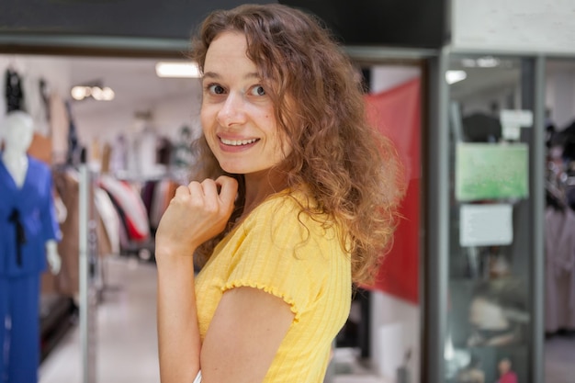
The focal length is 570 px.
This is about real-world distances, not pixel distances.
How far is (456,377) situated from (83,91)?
4.55 metres

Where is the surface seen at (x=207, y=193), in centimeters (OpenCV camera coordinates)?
(-14, 0, 102)

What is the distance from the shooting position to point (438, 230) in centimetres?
273

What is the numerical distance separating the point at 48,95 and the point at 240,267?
146 inches

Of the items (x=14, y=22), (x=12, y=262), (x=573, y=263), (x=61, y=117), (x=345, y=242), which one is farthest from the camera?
(x=61, y=117)

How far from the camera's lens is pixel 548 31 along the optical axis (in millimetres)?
2357

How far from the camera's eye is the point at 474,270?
2887 mm

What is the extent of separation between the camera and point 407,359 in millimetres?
3418

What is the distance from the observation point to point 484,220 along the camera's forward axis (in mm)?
2887

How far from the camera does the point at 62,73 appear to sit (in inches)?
184

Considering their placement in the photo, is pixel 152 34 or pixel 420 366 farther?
pixel 420 366

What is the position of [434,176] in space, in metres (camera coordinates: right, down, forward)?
(0.71, -0.07, 2.74)

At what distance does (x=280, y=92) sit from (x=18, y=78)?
118 inches

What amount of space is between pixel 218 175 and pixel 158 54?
4.15 ft

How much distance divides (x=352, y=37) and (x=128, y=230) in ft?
12.3

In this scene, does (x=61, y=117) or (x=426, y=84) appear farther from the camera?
(x=61, y=117)

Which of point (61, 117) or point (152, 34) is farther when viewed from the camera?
point (61, 117)

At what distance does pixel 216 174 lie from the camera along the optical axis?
1.35 m

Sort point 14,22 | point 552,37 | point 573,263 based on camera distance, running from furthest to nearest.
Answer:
point 573,263
point 552,37
point 14,22

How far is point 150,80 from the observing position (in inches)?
248

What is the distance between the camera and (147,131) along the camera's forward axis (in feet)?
24.8

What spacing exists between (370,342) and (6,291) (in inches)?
96.0

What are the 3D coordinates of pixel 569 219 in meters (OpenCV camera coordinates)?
(1.84, 0.18, 3.73)
